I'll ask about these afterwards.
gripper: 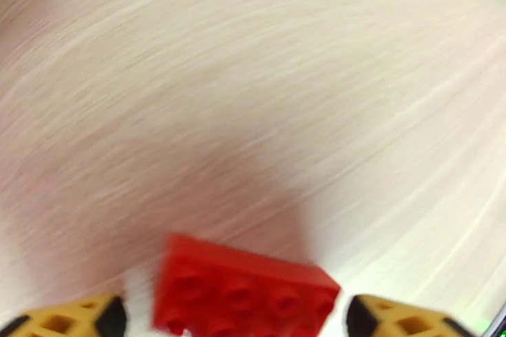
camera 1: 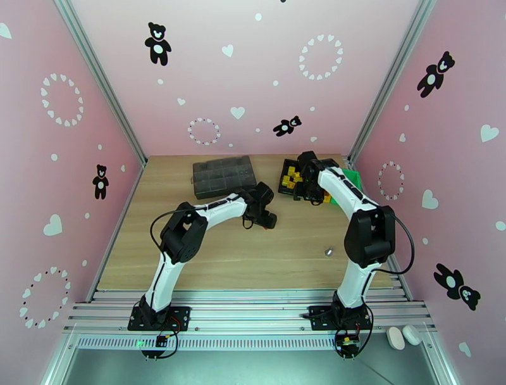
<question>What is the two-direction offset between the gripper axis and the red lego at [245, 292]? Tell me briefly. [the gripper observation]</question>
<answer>1 millimetre right and 15 millimetres up, then it's aligned.</answer>
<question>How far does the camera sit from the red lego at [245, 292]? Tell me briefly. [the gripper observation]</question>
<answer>I'd estimate 81 millimetres.</answer>
